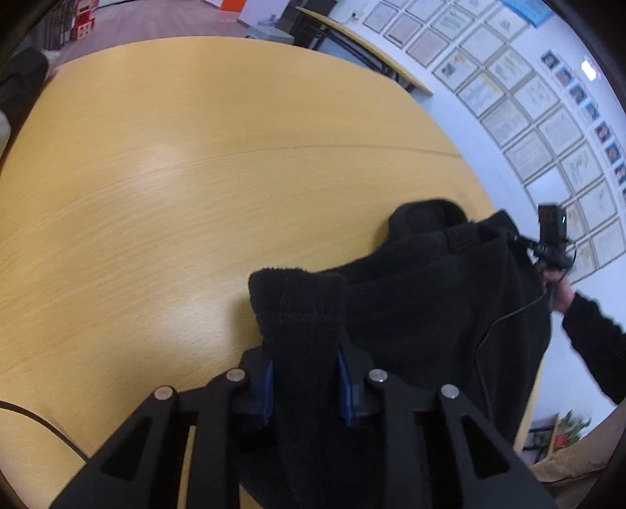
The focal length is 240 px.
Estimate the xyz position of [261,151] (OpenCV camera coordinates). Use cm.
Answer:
(-3.2, -8.7, 16.2)

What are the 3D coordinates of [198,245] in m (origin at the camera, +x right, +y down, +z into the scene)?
(-0.055, -0.012, 0.117)

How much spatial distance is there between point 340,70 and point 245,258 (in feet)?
1.504

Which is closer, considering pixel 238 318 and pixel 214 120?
pixel 238 318

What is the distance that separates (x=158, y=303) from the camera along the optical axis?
98mm

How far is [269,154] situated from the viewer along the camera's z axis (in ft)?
0.540

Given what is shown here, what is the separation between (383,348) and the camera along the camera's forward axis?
0.143m

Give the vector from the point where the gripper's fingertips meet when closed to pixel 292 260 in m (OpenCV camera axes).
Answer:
(-0.007, -0.039, 0.013)

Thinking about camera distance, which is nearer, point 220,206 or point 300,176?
point 220,206

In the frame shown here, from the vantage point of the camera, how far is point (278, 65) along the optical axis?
244 millimetres

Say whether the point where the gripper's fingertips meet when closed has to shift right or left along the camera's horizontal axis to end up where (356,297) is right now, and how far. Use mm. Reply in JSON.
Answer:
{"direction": "right", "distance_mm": 32}

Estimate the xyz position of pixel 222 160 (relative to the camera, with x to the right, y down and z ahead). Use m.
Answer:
(-0.055, -0.071, 0.142)

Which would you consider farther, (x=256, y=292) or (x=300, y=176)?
(x=300, y=176)

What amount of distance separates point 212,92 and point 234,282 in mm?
179

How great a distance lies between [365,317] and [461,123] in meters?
1.784

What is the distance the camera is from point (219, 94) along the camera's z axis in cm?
16.6

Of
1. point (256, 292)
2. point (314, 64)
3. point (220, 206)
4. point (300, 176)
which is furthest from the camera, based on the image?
point (314, 64)

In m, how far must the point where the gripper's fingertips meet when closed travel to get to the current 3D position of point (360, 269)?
0.057

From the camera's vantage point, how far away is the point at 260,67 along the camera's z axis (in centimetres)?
22.1

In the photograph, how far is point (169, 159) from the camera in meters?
0.124

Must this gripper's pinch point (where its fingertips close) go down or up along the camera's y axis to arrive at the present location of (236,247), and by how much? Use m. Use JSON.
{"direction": "up", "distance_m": 0.046}

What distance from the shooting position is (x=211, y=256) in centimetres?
11.9

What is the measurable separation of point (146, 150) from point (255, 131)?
0.285 ft

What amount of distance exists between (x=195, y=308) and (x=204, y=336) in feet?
0.045

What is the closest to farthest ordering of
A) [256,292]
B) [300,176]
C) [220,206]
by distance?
[256,292], [220,206], [300,176]

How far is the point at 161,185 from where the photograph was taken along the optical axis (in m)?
0.117
